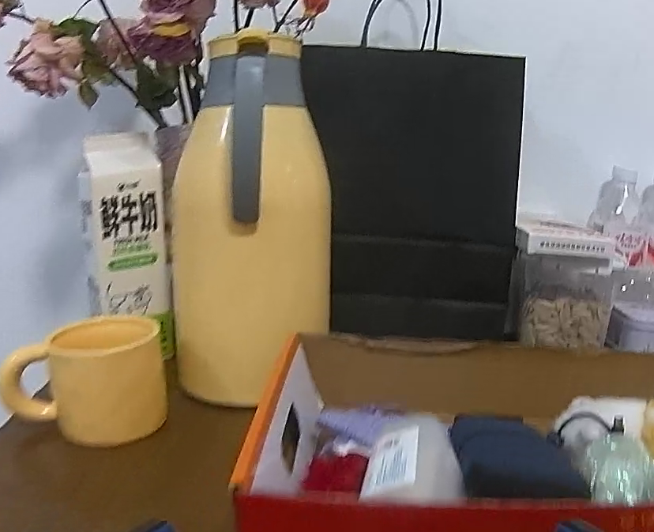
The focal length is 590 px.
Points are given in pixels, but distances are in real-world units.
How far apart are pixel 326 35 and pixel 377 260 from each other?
11.12 inches

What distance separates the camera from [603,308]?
0.578m

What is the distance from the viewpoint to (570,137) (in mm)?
673

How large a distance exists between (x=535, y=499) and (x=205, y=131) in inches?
14.20

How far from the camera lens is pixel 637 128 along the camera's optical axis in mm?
664

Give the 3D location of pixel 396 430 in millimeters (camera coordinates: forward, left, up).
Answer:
(310, -38, -89)

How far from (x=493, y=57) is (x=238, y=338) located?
36.5 cm

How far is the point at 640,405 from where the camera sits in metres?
0.363

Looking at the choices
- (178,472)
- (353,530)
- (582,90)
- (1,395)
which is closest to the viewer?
(353,530)

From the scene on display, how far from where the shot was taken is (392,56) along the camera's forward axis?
57.3 cm

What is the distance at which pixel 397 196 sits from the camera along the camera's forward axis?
59.4 cm

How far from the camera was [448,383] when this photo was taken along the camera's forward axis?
0.448 meters

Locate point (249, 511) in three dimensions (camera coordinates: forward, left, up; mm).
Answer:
(239, 35, -105)

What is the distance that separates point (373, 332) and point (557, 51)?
1.349ft

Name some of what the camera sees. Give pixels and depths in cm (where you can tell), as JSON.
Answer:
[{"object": "yellow thermos jug", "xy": [251, 231], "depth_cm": 45.1}, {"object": "clear greenish bottle", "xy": [626, 476]}, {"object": "navy pouch", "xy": [516, 460], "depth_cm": 29.1}, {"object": "clear plastic container", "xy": [409, 460]}]

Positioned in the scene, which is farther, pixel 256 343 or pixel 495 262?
pixel 495 262

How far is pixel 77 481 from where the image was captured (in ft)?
1.185

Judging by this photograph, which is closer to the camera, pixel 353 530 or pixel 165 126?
pixel 353 530
